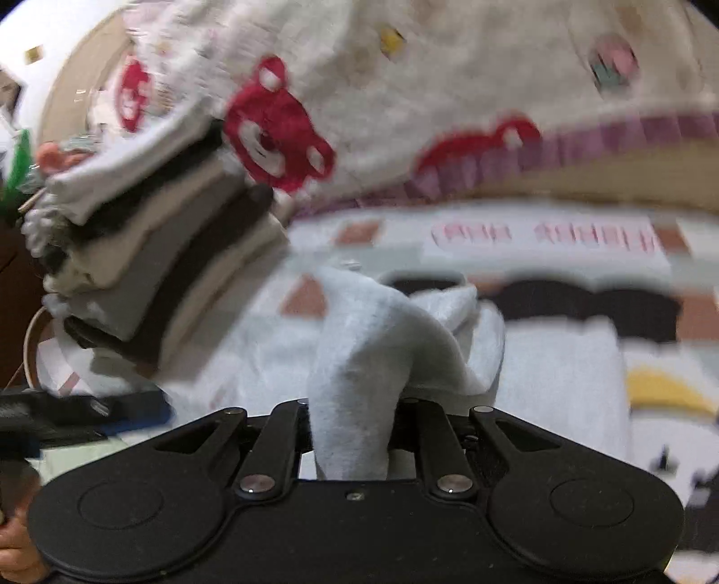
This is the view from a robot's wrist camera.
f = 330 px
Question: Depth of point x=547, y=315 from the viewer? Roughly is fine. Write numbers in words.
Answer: twenty-five centimetres

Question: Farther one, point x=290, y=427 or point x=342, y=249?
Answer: point x=342, y=249

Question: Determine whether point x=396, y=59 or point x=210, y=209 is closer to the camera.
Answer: point x=396, y=59

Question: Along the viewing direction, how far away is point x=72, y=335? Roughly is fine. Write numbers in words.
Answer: thirty-nine centimetres

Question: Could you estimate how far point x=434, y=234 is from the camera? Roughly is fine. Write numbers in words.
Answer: forty centimetres

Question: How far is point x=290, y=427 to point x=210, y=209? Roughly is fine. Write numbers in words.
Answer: forty-two centimetres

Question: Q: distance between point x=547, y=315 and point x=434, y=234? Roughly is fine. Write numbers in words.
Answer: nineteen centimetres

